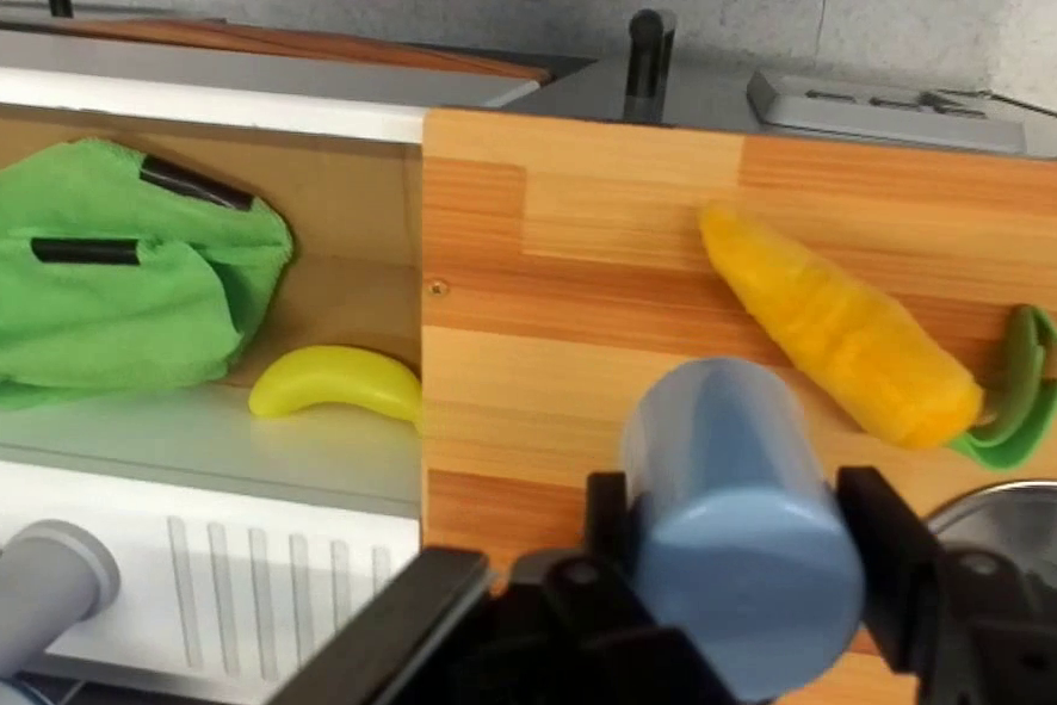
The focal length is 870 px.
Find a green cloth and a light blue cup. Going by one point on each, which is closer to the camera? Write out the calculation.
Green cloth: pixel (94, 300), depth ≈ 41.5 cm
Light blue cup: pixel (749, 585), depth ≈ 14.8 cm
Compare the depths: 14.8 < 41.5
Closer to the camera: light blue cup
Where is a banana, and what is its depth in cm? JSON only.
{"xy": [338, 382], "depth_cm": 43.1}
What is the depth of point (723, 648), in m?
0.151
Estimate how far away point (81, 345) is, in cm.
40.5
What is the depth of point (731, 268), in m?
0.271
